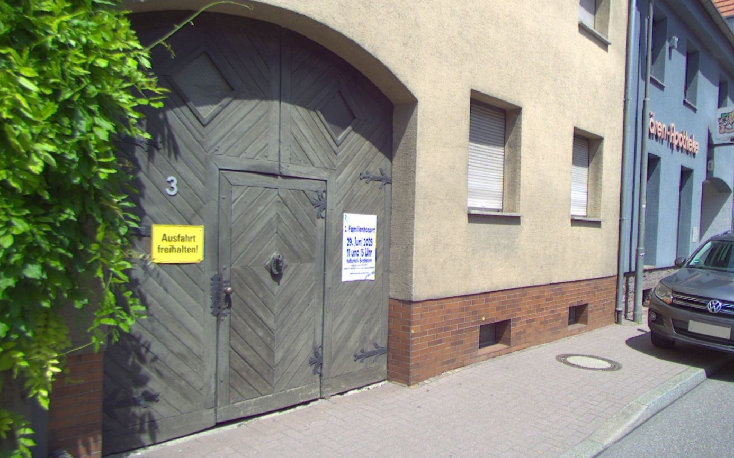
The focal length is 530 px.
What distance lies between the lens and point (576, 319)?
791 centimetres

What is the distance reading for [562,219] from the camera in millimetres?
7023

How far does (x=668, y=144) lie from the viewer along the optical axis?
10.1 m

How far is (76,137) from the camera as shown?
253 centimetres

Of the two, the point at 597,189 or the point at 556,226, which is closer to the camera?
the point at 556,226

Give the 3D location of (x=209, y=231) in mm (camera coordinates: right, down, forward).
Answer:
(-1123, 21, 3875)

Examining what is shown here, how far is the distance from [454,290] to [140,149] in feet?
10.5

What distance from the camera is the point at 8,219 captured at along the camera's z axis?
2.43 metres

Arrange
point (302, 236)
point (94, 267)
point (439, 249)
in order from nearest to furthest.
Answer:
point (94, 267) → point (302, 236) → point (439, 249)

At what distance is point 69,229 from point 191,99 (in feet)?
4.69

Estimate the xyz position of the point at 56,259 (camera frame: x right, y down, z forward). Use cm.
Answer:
(-147, 14, 261)

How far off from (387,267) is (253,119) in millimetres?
1894

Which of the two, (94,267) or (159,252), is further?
(159,252)

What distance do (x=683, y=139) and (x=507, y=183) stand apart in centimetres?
661

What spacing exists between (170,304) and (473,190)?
3593 millimetres

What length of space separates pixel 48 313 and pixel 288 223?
1.90 m

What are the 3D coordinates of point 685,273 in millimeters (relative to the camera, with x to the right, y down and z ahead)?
(4045, 546, 6399)

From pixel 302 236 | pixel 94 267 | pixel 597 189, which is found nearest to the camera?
pixel 94 267

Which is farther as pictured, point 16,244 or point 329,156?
point 329,156

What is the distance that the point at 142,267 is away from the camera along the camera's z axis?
3.58 m

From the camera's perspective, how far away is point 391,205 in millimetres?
5159

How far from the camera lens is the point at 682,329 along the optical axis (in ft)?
20.1

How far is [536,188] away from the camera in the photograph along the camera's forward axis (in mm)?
6527
